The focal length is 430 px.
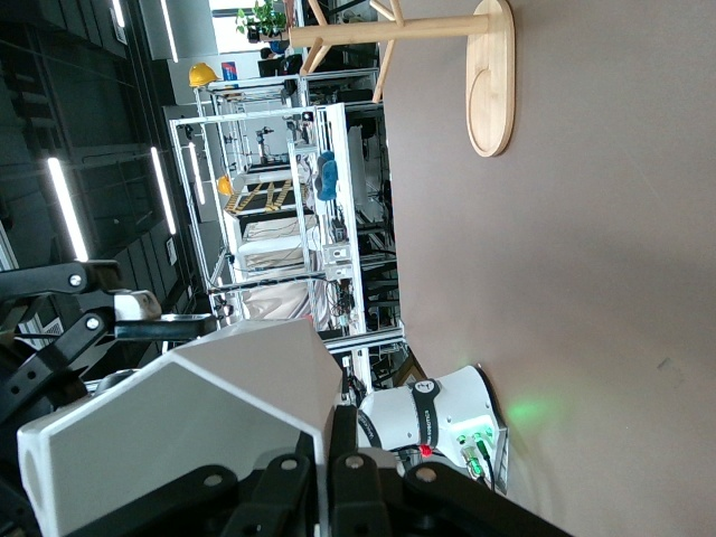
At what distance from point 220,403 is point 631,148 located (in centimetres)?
43.9

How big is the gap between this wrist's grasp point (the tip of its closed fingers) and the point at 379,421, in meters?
0.689

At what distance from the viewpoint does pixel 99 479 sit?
0.141 metres

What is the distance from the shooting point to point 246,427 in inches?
7.23

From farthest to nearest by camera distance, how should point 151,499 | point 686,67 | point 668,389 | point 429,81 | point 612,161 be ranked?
1. point 429,81
2. point 612,161
3. point 668,389
4. point 686,67
5. point 151,499

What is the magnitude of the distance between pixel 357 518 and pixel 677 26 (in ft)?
1.479

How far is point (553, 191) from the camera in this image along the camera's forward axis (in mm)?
559

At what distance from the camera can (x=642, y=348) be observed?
445 millimetres

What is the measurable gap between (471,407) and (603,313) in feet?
1.309

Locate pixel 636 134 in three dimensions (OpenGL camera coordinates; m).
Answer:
(0.265, 0.130, -0.413)

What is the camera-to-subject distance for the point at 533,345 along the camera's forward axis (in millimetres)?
670

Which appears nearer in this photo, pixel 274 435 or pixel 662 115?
pixel 274 435

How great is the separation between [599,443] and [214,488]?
0.570 metres

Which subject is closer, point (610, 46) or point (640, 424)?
point (610, 46)

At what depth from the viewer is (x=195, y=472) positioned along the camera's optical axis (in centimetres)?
11.1

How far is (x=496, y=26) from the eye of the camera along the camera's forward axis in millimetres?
609

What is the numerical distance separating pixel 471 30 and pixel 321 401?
65.7cm

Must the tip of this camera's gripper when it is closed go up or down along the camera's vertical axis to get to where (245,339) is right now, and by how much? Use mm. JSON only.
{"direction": "up", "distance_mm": 32}

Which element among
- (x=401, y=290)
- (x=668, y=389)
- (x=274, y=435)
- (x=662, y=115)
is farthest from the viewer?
(x=401, y=290)

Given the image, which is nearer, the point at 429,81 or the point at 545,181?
the point at 545,181

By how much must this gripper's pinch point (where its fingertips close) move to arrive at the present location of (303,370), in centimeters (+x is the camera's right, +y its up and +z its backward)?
(-1.0, 2.3, 0.4)

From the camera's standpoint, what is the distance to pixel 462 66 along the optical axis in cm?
77.1

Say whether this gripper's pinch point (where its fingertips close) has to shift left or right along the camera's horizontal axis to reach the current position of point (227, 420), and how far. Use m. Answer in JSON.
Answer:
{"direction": "left", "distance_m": 0.045}

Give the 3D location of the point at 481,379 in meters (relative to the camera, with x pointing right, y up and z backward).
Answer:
(0.239, -0.217, -0.856)

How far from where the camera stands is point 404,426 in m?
0.816

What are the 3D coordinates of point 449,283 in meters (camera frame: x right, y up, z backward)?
(0.208, -0.031, -1.022)

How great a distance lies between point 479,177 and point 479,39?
0.220 meters
